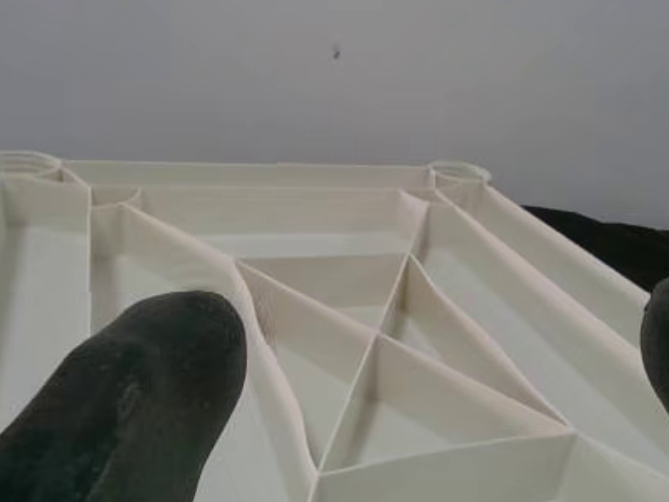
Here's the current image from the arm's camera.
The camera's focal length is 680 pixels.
**Question:** Does the point at <14, 331> fall at a range of less than 50cm from the camera?
1. No
2. Yes
**Answer:** 2

**Question:** What's the depth of the point at <451, 207> in this frame?
1. 22cm
2. 100cm
3. 46cm
**Answer:** 3

**Question:** ok so the point at <421, 286> and the point at <399, 442>, which one is further away from the camera in this shot
1. the point at <421, 286>
2. the point at <399, 442>
**Answer:** 1

**Question:** which one closer to camera, the point at <207, 421> or the point at <346, 499>?
1. the point at <207, 421>
2. the point at <346, 499>
**Answer:** 1

**Question:** please estimate depth for the point at <174, 337>
1. 13cm
2. 8cm
**Answer:** 2

